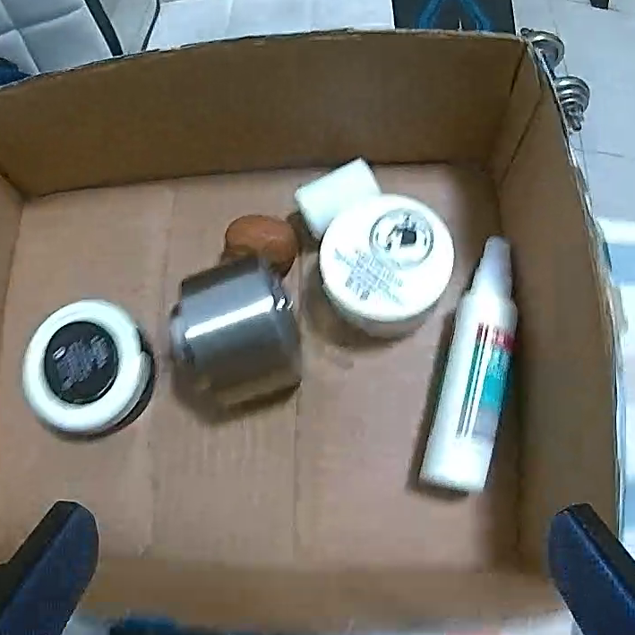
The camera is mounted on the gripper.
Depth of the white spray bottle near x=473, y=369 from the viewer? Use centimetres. 25.2 centimetres
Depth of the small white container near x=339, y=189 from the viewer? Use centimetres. 27.8 centimetres
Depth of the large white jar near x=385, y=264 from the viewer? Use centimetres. 26.1 centimetres
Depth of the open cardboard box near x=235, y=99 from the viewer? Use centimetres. 26.2 centimetres
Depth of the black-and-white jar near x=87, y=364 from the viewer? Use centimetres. 27.2 centimetres
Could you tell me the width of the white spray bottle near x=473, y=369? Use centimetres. 3.3 centimetres
